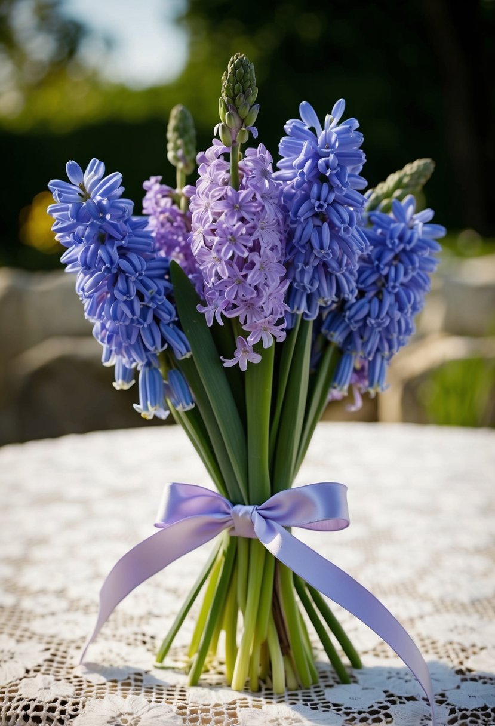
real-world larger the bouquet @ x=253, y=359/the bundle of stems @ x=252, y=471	The bouquet.
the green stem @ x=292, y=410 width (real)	0.010 m.
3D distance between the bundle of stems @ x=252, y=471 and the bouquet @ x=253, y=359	0.060 m.
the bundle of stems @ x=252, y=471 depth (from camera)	0.544 m.
